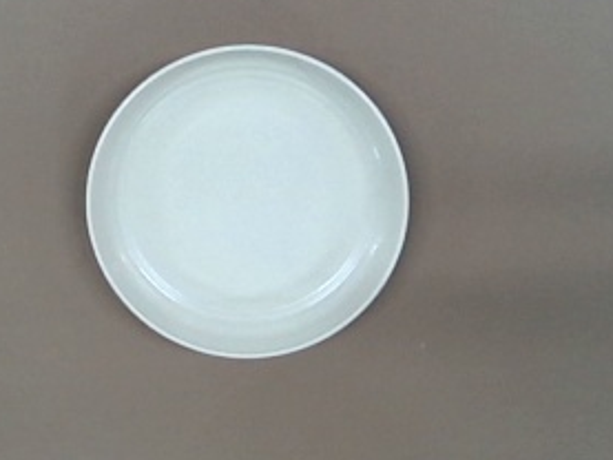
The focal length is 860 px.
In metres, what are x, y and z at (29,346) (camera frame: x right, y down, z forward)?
(-0.185, 0.077, 0.564)

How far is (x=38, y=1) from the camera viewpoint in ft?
1.663

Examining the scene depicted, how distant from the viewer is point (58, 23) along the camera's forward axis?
0.511m

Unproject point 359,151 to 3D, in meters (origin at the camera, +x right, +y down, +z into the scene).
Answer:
(0.032, -0.049, 0.537)

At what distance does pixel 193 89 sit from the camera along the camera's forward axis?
0.518 meters

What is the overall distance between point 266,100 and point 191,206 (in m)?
0.083

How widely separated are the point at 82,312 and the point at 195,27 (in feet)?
0.659

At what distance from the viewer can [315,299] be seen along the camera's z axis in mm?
559

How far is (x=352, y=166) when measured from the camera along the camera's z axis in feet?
1.778

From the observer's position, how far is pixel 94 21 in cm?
51.3

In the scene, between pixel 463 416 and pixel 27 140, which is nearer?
pixel 27 140

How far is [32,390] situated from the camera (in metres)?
0.573

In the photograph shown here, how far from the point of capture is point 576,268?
0.575 m

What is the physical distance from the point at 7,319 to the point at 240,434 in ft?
0.574

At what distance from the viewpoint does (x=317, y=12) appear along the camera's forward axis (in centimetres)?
52.1

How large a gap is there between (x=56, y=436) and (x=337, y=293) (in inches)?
8.56

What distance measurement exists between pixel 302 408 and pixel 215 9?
270mm

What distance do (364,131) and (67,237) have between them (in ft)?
0.662

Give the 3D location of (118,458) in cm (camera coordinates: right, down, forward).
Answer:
(-13.0, 15.7, 59.0)
